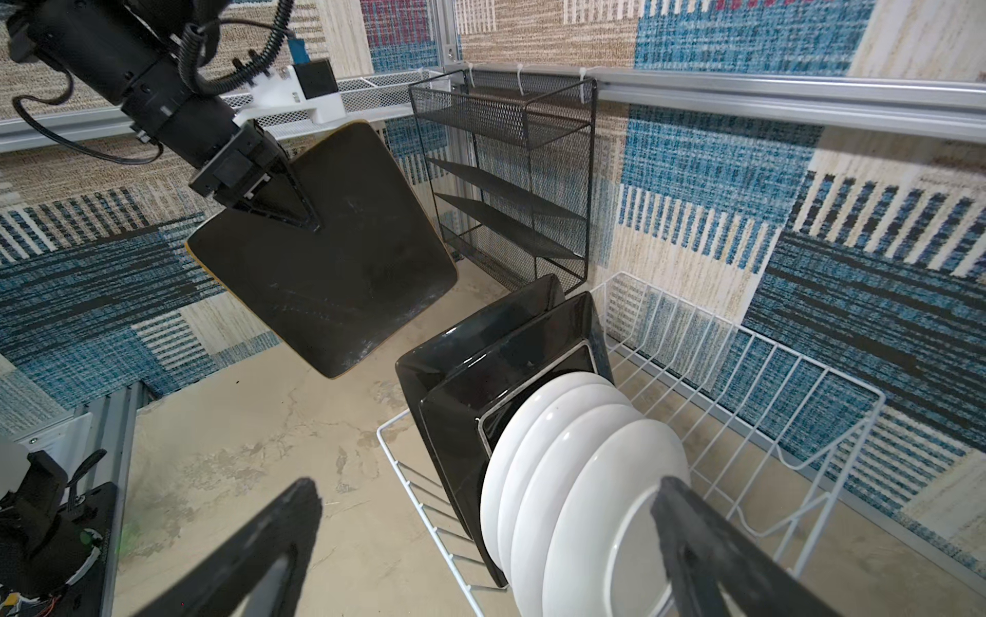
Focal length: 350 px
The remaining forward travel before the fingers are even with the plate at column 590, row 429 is 15 cm.
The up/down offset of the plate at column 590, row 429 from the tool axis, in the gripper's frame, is 13 cm down.
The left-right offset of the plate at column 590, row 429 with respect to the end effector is 9 cm to the right.
